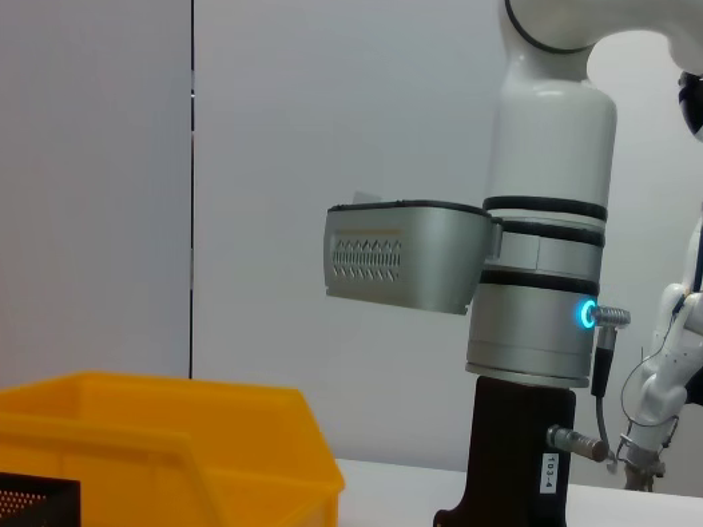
Along the viewing direction, how far away is the trash can seen at (136,476)? 17.7 in.
For this image, is the camera closer to the point at (286,502) or not, when compared with the point at (294,72)? Yes.
Distance of the point at (628,197) from the lens? 94.5 in.
camera to the point at (58,186) distance pls 26.9 in.
